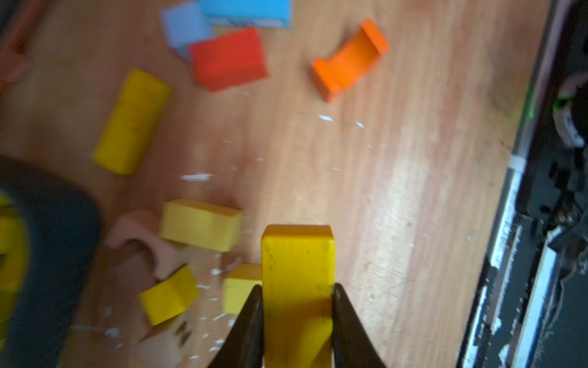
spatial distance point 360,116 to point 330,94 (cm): 4.1
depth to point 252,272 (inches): 7.4
